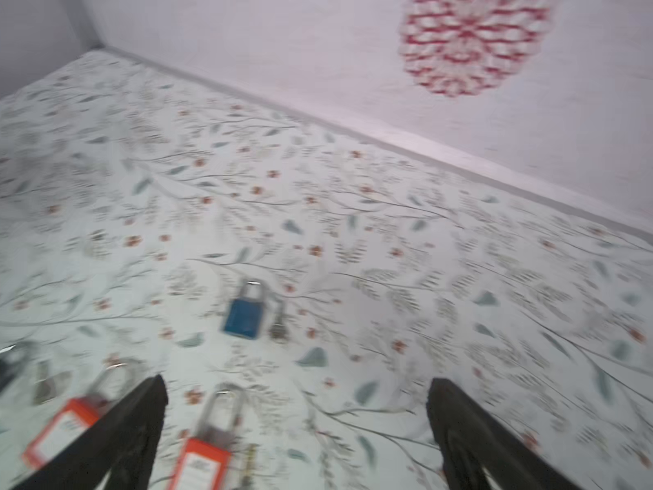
> In this image, is the orange padlock at column 205, row 456 less than 10 centimetres from the tips of the fingers? Reply YES or NO.
NO
> If I'm the end effector, what's the offset to the red padlock at column 82, row 410 from my fingertips? (in centimeters)
left 18.7; down 14.8; forward 9.0
> In the left-right direction, how far is the blue padlock at column 243, row 320 from the fingers? (in centimeters)
left 5.7
> Forward gap along the approach axis between gripper tips and the blue padlock at column 243, row 320? (in centimeters) Leave out the unit.
16.4
